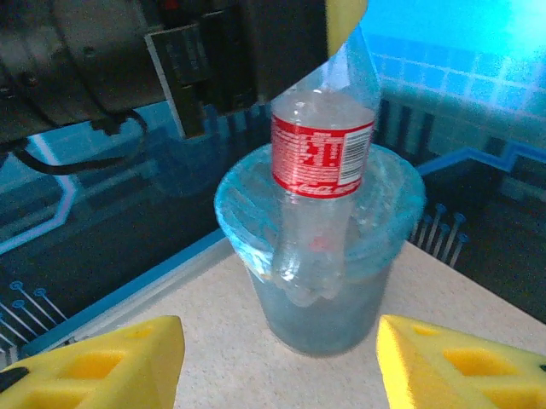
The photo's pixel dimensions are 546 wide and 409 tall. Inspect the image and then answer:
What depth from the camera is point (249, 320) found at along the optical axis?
62.8 cm

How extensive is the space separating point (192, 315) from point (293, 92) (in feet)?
1.892

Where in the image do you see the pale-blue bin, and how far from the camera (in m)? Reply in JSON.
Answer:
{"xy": [321, 330], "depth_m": 0.491}

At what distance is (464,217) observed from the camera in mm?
594

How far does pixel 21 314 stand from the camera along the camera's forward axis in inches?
24.38

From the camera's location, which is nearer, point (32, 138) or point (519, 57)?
point (519, 57)

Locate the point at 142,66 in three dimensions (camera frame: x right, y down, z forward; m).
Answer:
(-0.054, -0.058, 0.136)

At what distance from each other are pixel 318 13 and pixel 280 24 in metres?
0.017

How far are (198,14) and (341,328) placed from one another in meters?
0.463

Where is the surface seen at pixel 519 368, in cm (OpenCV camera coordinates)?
(4.6, 3.0, 6.1)

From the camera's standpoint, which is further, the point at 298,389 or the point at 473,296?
the point at 473,296

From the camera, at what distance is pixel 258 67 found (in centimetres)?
13.7

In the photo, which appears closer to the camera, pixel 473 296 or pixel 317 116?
pixel 317 116

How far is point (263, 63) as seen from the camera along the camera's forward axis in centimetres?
13.6

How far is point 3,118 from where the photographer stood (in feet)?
0.438

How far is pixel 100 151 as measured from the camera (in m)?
0.569

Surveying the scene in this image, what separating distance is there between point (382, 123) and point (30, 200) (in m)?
0.631

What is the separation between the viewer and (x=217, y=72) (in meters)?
0.135
